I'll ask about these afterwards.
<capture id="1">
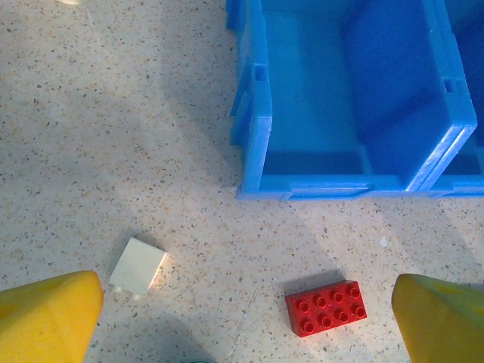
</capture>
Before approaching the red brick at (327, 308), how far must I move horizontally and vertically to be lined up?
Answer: Right 69 mm / down 137 mm.
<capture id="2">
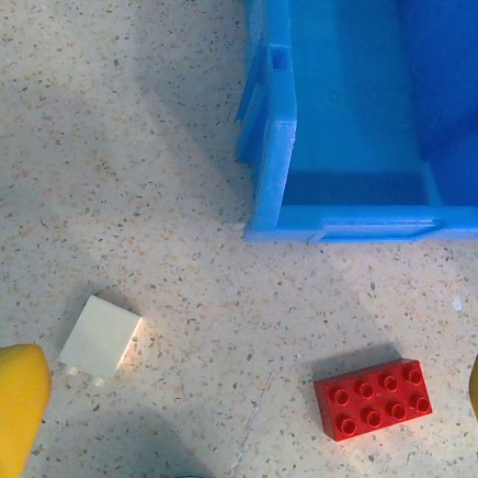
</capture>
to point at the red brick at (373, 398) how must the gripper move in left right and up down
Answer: Right 68 mm / down 137 mm.
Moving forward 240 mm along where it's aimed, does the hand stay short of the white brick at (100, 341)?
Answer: No.
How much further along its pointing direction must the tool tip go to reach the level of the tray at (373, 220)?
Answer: 149 mm.
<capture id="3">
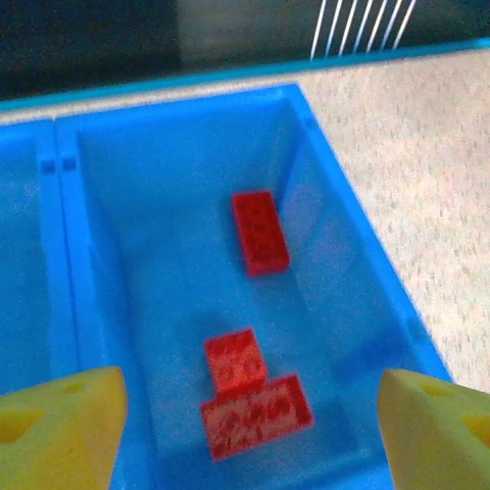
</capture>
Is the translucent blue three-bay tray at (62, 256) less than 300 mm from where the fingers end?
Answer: Yes.
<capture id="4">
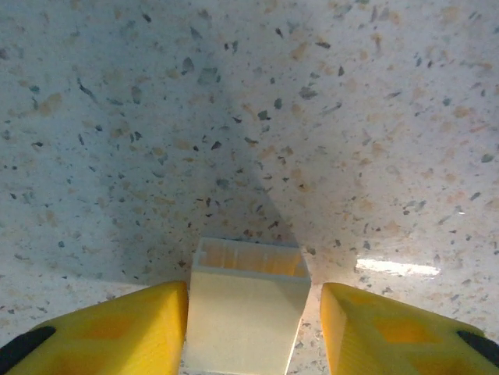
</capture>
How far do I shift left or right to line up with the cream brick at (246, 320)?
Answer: Left 2 mm.
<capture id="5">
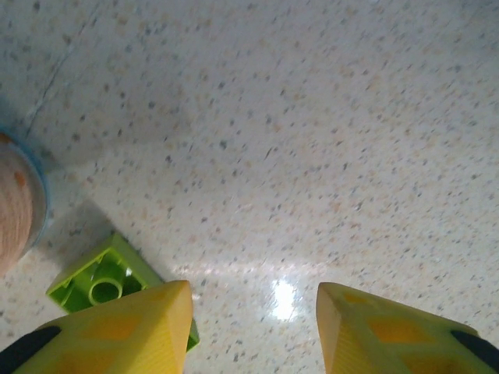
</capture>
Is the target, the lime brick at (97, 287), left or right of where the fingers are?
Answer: Left.
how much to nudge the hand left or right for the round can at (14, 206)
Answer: Left 83 mm.
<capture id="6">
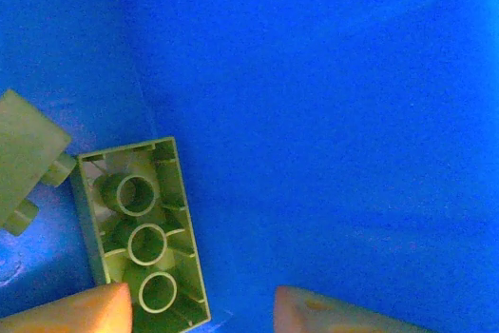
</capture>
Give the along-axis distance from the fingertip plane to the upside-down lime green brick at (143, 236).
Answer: 30 mm.
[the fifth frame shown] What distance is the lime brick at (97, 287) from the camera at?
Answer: 133 mm.
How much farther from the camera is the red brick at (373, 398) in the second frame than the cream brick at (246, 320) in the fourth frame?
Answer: 166 mm.
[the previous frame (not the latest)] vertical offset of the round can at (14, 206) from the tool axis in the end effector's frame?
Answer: Up 19 mm.
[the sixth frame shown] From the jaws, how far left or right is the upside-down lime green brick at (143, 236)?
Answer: Left 19 mm.
